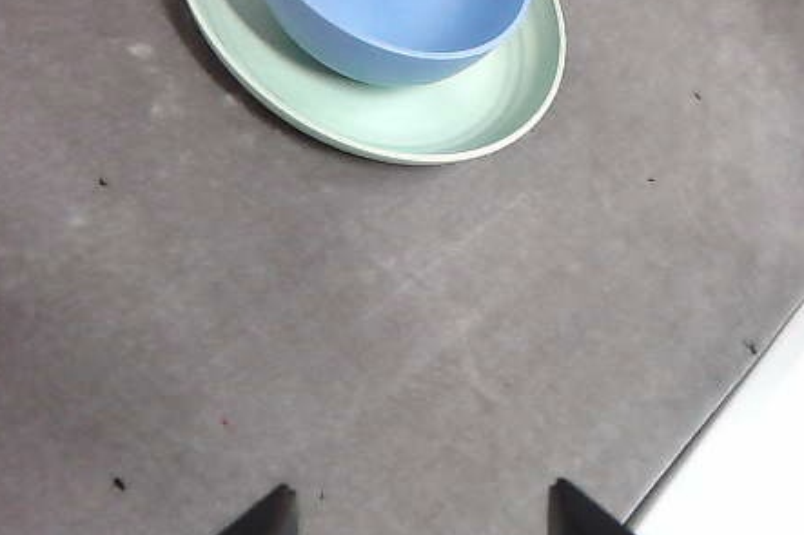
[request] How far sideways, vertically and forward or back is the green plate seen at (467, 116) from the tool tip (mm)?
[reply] 20 to the right, then 16 up, then 323 forward
